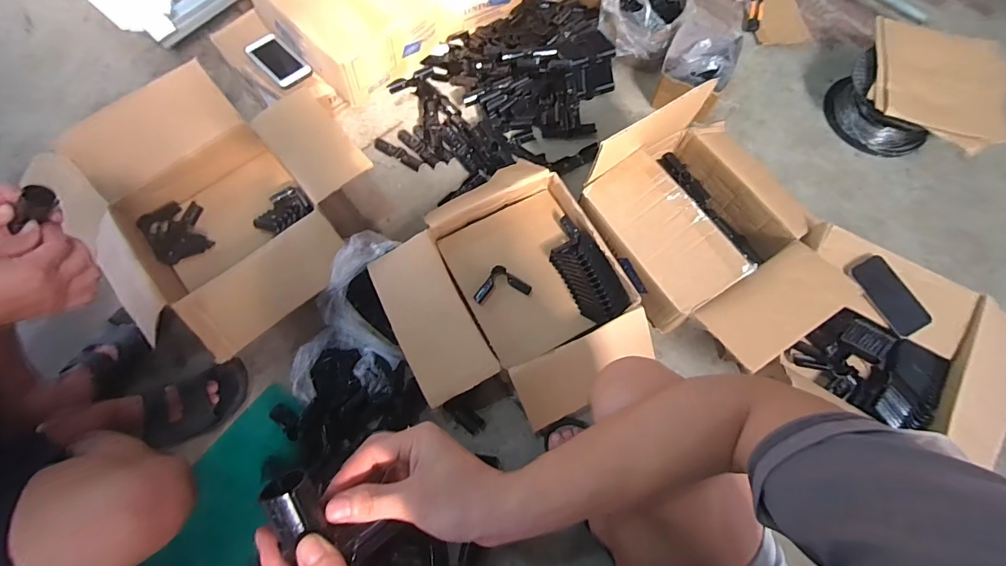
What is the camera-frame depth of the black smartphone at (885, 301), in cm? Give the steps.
Edge pixels: (861, 260), (918, 331)
Actual size across the line of sight ~ 16.4 cm
Apparent size = sqrt((918 - 861)**2 + (331 - 260)**2) = 91 px
Focal length ~ 440 px
Depth = focal length * actual size / apparent size = 440 * 16.4 / 91 = 79.3 cm
